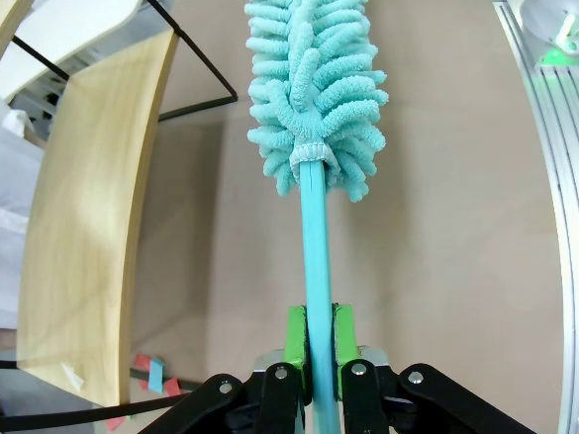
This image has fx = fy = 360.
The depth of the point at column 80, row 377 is 11 inches.
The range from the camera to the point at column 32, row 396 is 65 inches.
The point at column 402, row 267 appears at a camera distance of 14 inches.
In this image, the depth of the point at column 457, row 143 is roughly 15 inches.
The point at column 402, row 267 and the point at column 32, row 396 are 96 inches apart.
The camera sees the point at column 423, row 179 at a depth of 15 inches.
